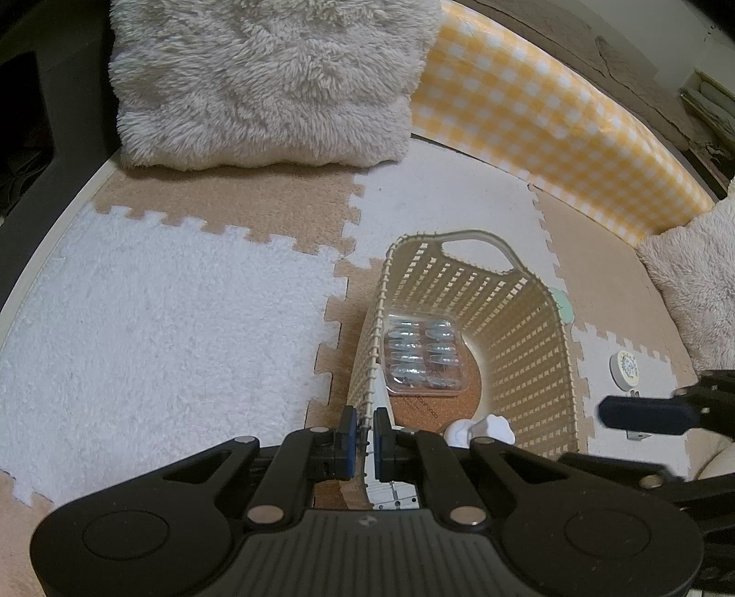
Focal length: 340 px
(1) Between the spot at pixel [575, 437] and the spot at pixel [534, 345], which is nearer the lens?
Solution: the spot at pixel [575, 437]
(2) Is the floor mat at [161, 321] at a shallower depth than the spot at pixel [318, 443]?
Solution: no
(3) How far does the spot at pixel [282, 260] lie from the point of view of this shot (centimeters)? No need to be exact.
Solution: 30 centimeters
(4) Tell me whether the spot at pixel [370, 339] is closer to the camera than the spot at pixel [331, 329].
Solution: yes
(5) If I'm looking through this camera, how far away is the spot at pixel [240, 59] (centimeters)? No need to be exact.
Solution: 22 centimeters
